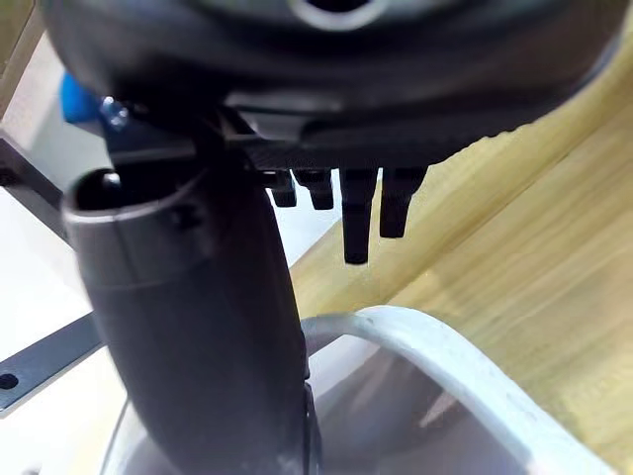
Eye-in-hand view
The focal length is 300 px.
Q1. What is the distance between the camera and the spot at 237,201 (inches)? Roughly is fine.
A1. From the lens, the spot at 237,201 is about 2 inches away.

Q2. What is the distance between the camera and the spot at 158,214 (inches)? Roughly is fine.
A2. From the lens, the spot at 158,214 is about 2 inches away.

Q3. What is the distance between the camera and the spot at 583,379 (inches)? Roughly is fine.
A3. From the lens, the spot at 583,379 is about 4 inches away.

Q4. What is the distance between the camera and the spot at 591,298 (inches)? Roughly is fine.
A4. From the lens, the spot at 591,298 is about 4 inches away.

Q5. What is the distance between the camera and the spot at 581,360 (inches)? Roughly is fine.
A5. From the lens, the spot at 581,360 is about 4 inches away.

Q6. What is the distance between the camera and the spot at 606,348 (inches)? Roughly is fine.
A6. From the lens, the spot at 606,348 is about 4 inches away.

